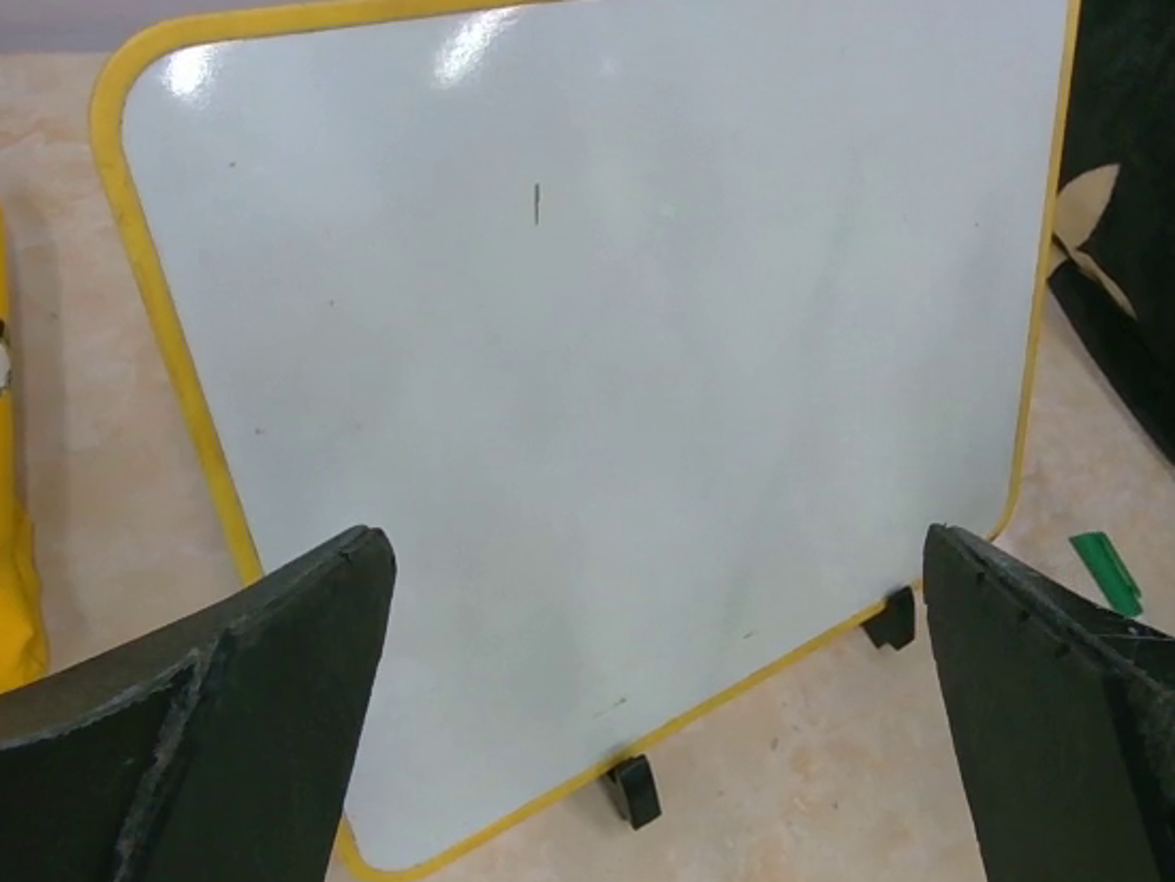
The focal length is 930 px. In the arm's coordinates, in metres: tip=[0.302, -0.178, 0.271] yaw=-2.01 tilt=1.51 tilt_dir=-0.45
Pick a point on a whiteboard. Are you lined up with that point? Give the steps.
Whiteboard: at (584, 238)
Spot straight below the gripper: (478, 875)
Offset right in the image ~ -0.007 m, after correcting for the viewing angle (in raw pixels, the point is right of the landing spot)
Offset up in the image ~ 0.136 m
Image right, in the arm's axes = (cos(yaw), sin(yaw)) = (cos(-2.01), sin(-2.01)) = (-0.425, -0.905)
Image up, in the arm's axes = (-sin(yaw), cos(yaw)) = (0.905, -0.425)
Move = offset right * image right + offset up * image up = -0.007 * (-0.425, -0.905) + 0.136 * (0.905, -0.425) = (0.126, -0.051) m
Target = tip + move = (0.302, -0.178) + (0.126, -0.051) = (0.428, -0.229) m
Distance to move = sqrt(0.126**2 + (-0.051)**2) = 0.136 m
Lined up (within 0.02 m)? 0.136 >= 0.02, so no
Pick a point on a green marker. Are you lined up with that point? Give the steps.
Green marker: at (1114, 581)
Spot straight below the gripper: (478, 875)
Offset right in the image ~ 0.331 m
Offset up in the image ~ 0.168 m
Image right, in the arm's axes = (cos(yaw), sin(yaw)) = (cos(-2.01), sin(-2.01)) = (-0.425, -0.905)
Image up, in the arm's axes = (-sin(yaw), cos(yaw)) = (0.905, -0.425)
Move = offset right * image right + offset up * image up = 0.331 * (-0.425, -0.905) + 0.168 * (0.905, -0.425) = (0.011, -0.371) m
Target = tip + move = (0.302, -0.178) + (0.011, -0.371) = (0.313, -0.549) m
Distance to move = sqrt(0.011**2 + (-0.371)**2) = 0.371 m
Lined up (within 0.02 m)? 0.371 >= 0.02, so no
